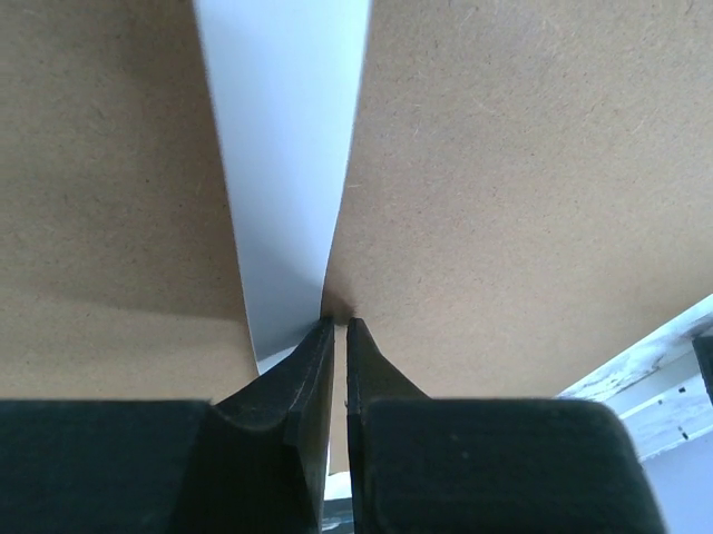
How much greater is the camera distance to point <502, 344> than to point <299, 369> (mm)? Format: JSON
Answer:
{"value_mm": 103}
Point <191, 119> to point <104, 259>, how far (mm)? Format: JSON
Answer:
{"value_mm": 44}
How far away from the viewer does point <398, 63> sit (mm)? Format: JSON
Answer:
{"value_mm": 85}
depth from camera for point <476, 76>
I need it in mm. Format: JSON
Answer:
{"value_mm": 92}
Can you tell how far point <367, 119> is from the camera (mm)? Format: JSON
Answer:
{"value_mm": 93}
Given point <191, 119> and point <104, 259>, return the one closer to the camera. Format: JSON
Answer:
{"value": "point <191, 119>"}
